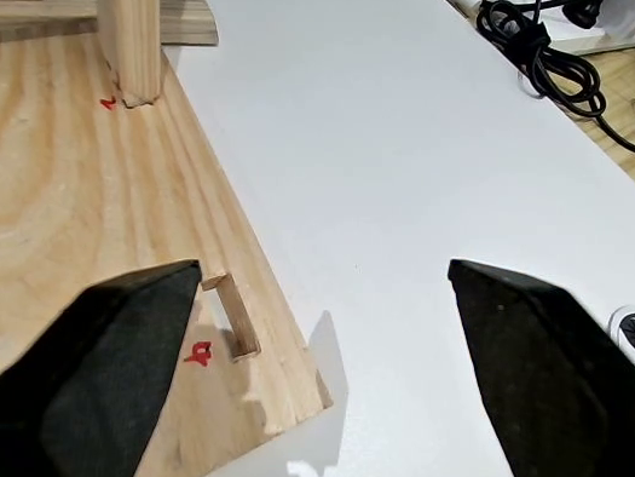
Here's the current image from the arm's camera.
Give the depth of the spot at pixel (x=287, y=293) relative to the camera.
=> 7.4 in
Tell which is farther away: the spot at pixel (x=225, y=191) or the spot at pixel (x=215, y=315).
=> the spot at pixel (x=225, y=191)
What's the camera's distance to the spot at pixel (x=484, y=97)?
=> 12.0 in
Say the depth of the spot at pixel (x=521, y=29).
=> 13.1 in
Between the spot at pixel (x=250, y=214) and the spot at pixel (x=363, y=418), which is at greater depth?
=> the spot at pixel (x=250, y=214)
